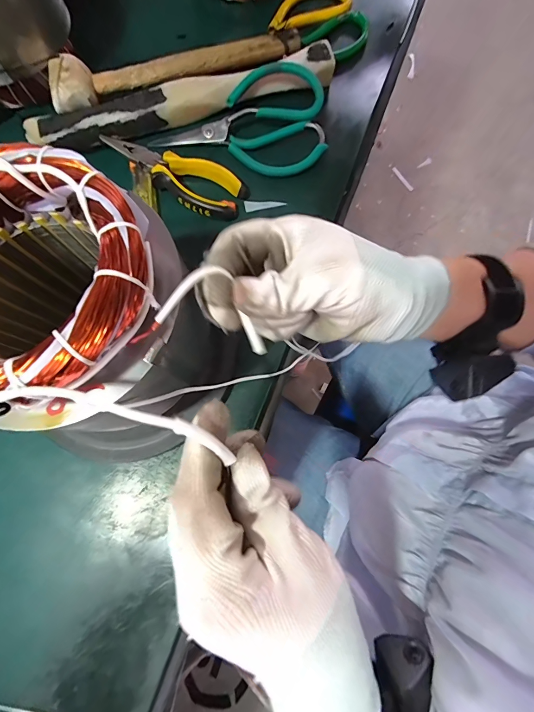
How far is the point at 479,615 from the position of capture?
19.8 centimetres

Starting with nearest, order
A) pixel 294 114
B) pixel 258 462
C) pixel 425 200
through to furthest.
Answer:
pixel 258 462 → pixel 294 114 → pixel 425 200

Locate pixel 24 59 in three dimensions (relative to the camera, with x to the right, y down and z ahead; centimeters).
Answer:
(-25.0, -30.5, 35.4)

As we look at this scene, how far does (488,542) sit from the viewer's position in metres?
0.226

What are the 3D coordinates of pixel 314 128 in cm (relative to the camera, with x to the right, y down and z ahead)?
(5.0, -23.7, 35.8)

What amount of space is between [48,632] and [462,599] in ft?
1.046

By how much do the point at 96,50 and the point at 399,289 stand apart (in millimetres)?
502

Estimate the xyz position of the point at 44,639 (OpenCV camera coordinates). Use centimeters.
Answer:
(-18.3, 23.4, 28.4)

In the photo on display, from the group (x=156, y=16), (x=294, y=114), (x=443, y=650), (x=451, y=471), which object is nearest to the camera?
(x=443, y=650)

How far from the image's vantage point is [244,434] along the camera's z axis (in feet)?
0.622

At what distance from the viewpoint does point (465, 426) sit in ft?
1.149

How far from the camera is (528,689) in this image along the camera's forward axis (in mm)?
165

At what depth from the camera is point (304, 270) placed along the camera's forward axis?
18.7cm

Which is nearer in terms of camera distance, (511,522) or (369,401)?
(511,522)

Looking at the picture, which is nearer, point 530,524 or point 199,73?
point 530,524

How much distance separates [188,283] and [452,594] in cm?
24.7

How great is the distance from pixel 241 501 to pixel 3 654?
11.41 inches

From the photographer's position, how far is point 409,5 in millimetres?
429

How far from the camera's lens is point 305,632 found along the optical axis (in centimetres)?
14.8

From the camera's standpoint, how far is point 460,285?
9.39 inches

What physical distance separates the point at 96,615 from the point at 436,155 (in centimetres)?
158.1

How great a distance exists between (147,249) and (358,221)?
1288 mm

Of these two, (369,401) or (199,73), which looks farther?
(369,401)
